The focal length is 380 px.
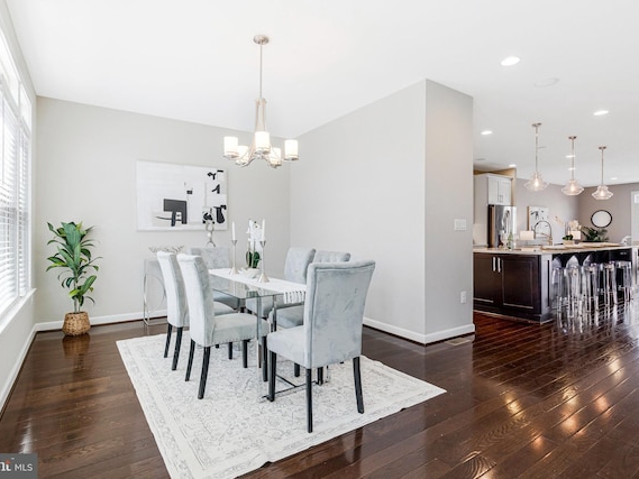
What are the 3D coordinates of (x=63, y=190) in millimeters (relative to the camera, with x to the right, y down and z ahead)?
(-3036, -585, 4538)

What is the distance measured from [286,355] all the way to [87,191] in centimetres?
373

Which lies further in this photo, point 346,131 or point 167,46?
point 346,131

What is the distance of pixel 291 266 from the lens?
4050 millimetres

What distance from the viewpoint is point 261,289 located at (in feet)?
9.47

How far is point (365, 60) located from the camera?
3503 millimetres

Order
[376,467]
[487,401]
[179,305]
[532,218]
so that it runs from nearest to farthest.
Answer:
[376,467] → [487,401] → [179,305] → [532,218]

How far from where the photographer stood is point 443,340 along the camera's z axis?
4061mm

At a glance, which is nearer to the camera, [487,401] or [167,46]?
[487,401]

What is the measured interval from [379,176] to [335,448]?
315cm

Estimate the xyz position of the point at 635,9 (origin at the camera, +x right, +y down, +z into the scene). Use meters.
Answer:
(2.21, -1.61, 2.69)

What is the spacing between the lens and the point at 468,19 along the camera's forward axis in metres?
2.83

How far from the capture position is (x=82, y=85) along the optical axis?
13.5 feet

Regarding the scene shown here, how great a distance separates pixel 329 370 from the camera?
3.10 meters

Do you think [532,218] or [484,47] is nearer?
[484,47]

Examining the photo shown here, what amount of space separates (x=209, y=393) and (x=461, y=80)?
3.72 meters

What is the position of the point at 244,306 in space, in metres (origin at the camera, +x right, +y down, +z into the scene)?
(-0.74, 0.66, 3.77)

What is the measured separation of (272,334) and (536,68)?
3463mm

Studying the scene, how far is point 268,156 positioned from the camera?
12.0 ft

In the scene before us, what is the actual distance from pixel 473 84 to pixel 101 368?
4476 millimetres

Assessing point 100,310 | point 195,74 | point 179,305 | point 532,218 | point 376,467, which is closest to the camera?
point 376,467

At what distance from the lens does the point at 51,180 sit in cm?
446

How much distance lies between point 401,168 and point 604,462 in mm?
3002
